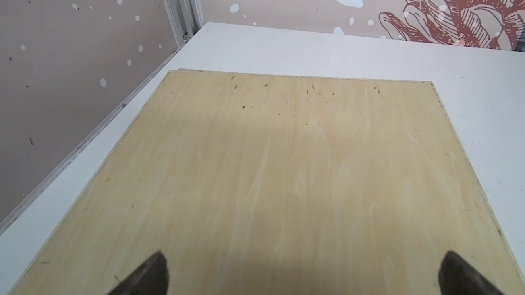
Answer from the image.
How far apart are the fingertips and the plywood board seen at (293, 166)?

about 0.129 metres

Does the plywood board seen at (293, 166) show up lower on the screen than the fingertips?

no

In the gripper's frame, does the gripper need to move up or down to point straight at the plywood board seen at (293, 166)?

down

